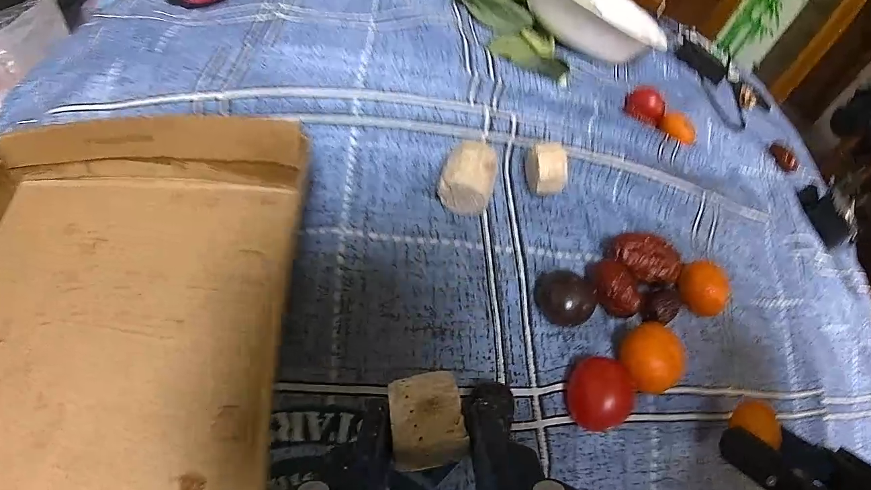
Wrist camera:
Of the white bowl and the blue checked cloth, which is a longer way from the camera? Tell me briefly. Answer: The white bowl, by depth.
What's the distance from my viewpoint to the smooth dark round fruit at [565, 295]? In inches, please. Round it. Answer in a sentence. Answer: The depth is 7in.
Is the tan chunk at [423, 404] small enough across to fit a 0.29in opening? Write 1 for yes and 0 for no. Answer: 0
